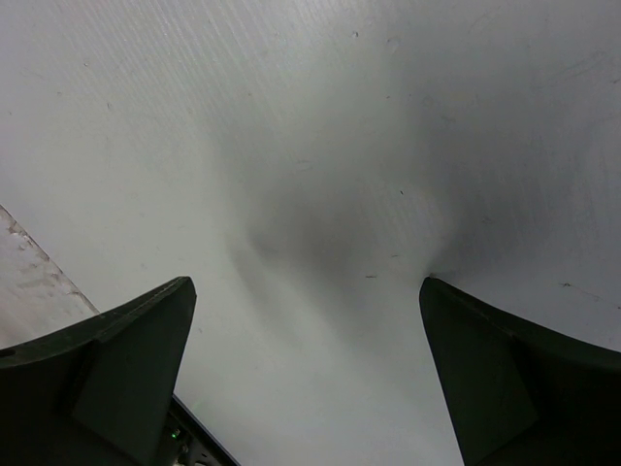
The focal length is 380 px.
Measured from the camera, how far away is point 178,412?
0.326 m

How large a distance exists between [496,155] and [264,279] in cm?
10.9

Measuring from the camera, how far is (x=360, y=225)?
13.4cm

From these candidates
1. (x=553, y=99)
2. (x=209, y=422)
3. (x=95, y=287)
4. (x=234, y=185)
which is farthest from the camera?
(x=209, y=422)

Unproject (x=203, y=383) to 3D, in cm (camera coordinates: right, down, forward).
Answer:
(-7.6, 11.2, 27.9)

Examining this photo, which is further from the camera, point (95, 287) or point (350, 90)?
point (95, 287)

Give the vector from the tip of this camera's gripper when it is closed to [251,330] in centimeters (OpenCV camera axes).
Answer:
(-3.0, 3.3, 5.7)

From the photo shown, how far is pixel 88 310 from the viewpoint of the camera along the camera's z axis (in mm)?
276

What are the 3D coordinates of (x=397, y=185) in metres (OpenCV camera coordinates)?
(0.028, -0.014, 0.119)

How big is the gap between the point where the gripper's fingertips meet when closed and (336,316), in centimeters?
3.1

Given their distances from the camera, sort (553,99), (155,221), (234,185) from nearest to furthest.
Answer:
(553,99) < (234,185) < (155,221)

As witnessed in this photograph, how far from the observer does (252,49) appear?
0.111 m

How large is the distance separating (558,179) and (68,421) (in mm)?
126

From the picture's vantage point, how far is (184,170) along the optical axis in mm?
151

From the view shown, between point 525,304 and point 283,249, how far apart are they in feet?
0.294

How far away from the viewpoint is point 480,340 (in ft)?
0.320

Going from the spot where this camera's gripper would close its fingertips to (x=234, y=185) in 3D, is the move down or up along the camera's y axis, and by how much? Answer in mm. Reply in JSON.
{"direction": "up", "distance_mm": 38}

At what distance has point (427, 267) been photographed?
134mm

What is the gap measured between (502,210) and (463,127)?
2.8 centimetres

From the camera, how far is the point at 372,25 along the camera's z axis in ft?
0.311

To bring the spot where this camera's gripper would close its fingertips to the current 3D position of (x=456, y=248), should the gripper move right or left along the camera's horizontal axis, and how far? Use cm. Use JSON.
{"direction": "right", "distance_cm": 4.9}

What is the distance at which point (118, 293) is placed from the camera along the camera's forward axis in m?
0.243

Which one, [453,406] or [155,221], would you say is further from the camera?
[155,221]

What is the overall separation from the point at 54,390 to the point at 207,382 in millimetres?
221

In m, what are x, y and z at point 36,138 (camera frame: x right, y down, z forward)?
(-0.127, -0.044, 0.177)

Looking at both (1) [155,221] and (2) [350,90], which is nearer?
(2) [350,90]

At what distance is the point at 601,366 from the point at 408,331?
0.100 metres
